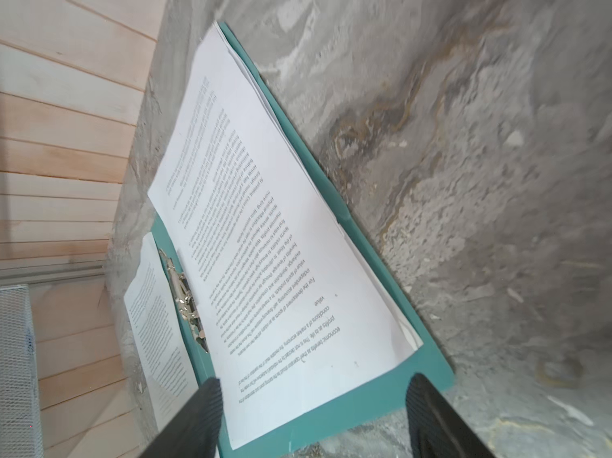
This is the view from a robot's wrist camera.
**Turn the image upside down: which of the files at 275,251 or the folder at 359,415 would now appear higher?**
the folder

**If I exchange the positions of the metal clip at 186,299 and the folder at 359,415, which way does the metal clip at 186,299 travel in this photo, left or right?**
right

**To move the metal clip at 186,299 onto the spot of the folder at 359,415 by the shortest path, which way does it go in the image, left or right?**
right

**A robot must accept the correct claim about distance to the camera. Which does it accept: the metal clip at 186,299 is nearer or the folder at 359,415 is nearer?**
the folder is nearer

